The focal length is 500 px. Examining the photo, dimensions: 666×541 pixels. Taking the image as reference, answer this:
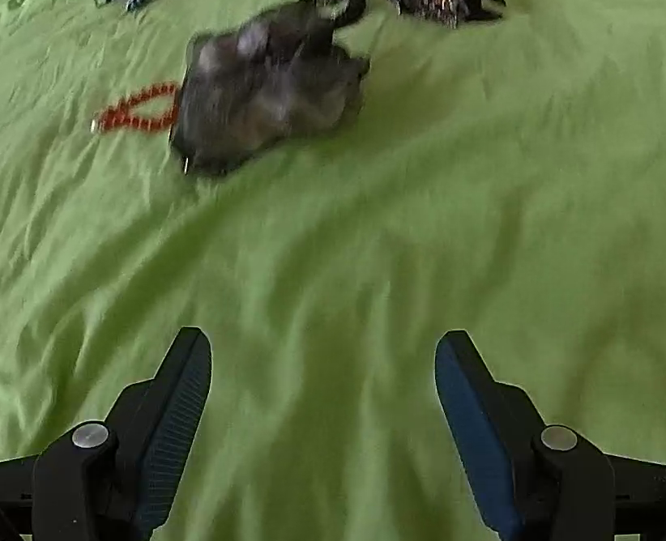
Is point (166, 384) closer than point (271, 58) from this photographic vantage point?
Yes

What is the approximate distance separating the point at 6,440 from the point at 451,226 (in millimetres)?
205

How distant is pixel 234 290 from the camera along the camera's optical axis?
0.193 m

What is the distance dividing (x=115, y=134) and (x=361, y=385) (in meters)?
0.216

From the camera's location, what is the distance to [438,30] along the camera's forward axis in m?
0.254

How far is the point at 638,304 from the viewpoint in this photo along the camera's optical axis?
14.9 centimetres

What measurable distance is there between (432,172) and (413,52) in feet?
0.288

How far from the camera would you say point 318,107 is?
19.0cm

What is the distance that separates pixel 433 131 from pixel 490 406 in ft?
0.493

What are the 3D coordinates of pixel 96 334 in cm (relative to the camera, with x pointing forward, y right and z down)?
(19.1, -9.8, 2.9)

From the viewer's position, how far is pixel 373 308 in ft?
0.575

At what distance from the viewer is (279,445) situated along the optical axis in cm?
15.2

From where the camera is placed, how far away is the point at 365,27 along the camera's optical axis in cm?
27.0

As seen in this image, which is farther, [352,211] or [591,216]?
[352,211]

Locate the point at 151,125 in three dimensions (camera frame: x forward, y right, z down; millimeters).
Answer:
(269, -107, -84)

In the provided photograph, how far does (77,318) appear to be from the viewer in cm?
19.7

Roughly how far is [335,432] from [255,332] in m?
0.050

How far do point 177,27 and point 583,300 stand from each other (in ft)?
1.093

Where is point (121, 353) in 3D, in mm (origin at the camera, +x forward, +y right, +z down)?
(186, -84, 35)

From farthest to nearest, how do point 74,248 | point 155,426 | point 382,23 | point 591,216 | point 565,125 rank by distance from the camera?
point 382,23 → point 74,248 → point 565,125 → point 591,216 → point 155,426

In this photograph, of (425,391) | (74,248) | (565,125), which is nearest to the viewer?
(425,391)

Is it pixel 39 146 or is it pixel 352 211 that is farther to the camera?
pixel 39 146

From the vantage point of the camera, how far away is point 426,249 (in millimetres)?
184
